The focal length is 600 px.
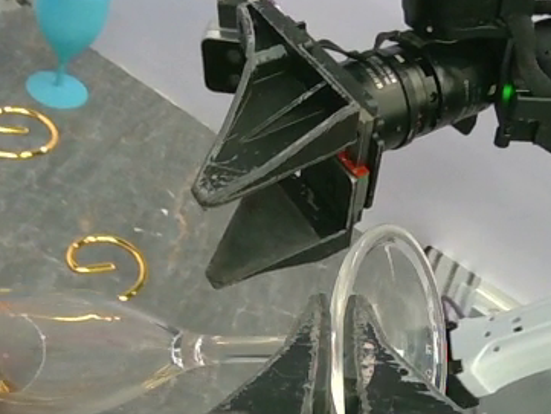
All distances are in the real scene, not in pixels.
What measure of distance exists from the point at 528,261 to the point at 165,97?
0.58m

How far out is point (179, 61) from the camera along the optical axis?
92.2 centimetres

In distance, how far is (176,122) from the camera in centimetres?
87.3

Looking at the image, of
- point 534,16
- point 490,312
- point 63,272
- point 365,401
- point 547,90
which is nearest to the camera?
point 365,401

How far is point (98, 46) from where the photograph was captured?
93.8 cm

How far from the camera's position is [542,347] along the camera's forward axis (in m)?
0.50

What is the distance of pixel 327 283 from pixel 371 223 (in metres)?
0.19

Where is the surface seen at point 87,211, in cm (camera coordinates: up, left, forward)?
(-0.6, 21.2, 70.8)

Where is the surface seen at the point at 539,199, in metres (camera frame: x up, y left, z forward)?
(0.011, -0.356, 0.769)

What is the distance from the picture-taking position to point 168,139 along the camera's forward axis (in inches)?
33.17

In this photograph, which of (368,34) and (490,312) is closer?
(368,34)

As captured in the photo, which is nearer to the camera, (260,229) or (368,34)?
(260,229)

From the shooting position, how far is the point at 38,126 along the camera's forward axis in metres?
0.77

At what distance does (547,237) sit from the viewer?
31.31 inches

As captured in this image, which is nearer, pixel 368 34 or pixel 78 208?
pixel 78 208

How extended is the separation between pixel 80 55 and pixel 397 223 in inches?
20.58

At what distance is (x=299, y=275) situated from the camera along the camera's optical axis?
75.7 cm

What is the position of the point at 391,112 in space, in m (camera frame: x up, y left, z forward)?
(0.051, -0.063, 0.318)

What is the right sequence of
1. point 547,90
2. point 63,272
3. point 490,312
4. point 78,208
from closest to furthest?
point 547,90 → point 63,272 → point 78,208 → point 490,312

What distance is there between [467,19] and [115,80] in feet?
2.19

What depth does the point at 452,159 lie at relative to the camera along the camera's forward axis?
79.9 cm

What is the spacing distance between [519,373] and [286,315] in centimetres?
28.0

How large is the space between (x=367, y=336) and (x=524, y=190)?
73.7 centimetres
